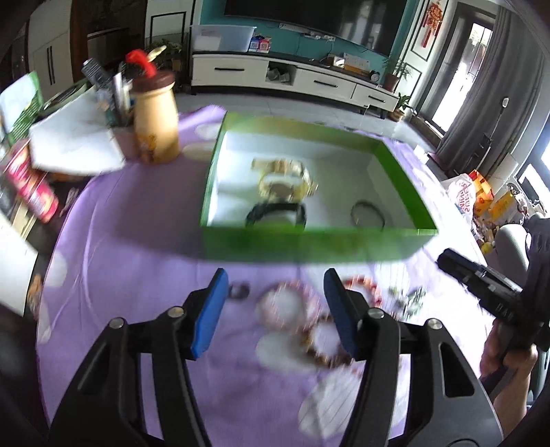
(1) Point to the purple cloth, then give the depth in cm.
Solution: (x=138, y=248), 20.4 cm
(2) Give the pixel coordinates of the green box.
Solution: (x=309, y=241)
